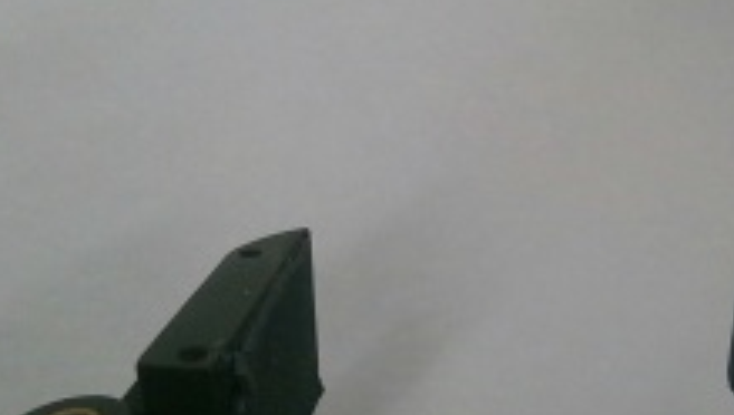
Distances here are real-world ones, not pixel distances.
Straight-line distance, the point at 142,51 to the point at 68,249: 5.2 centimetres.
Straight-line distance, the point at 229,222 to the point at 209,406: 9.4 centimetres.
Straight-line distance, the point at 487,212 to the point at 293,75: 5.8 centimetres.
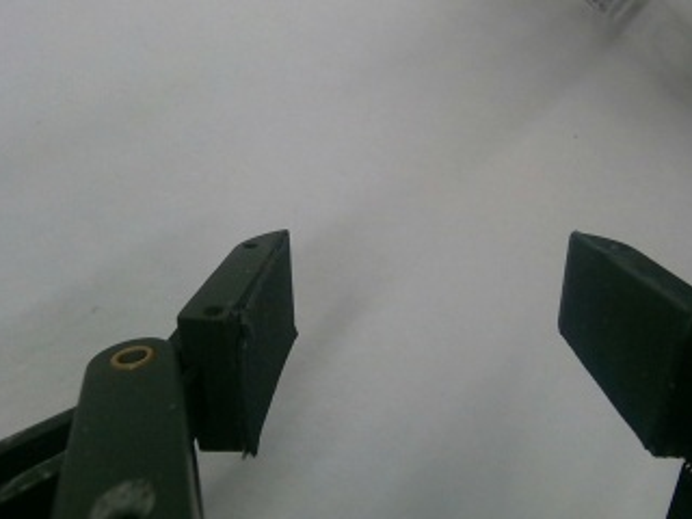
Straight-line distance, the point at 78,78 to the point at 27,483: 15.1 centimetres.
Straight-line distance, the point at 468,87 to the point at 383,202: 8.9 centimetres.
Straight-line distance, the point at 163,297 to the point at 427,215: 10.2 centimetres.
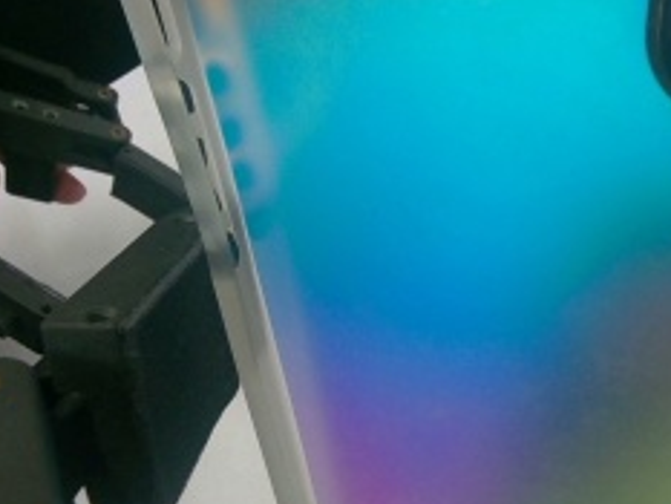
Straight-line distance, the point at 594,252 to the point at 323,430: 4.2 centimetres.
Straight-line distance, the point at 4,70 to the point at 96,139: 4.2 centimetres.
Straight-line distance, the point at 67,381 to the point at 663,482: 7.3 centimetres.
